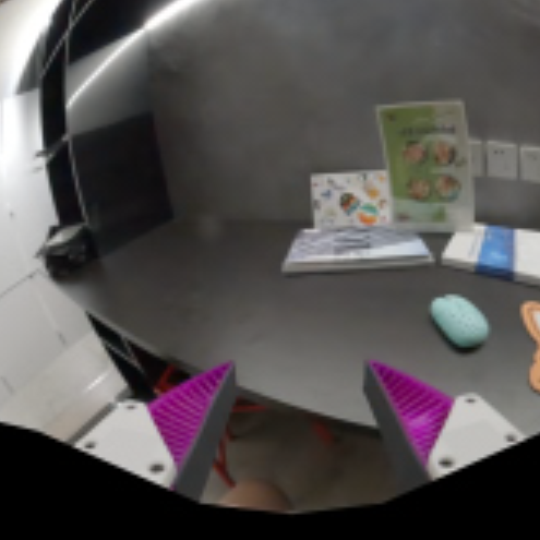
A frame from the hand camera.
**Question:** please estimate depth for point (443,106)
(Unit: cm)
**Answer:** 46.6 cm

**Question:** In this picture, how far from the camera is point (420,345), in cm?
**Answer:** 32.6 cm

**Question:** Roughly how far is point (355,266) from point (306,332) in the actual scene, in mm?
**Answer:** 200 mm

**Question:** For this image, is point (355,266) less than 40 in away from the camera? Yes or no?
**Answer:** Yes

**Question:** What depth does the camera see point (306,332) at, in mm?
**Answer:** 403 mm

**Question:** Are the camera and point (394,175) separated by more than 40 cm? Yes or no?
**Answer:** Yes

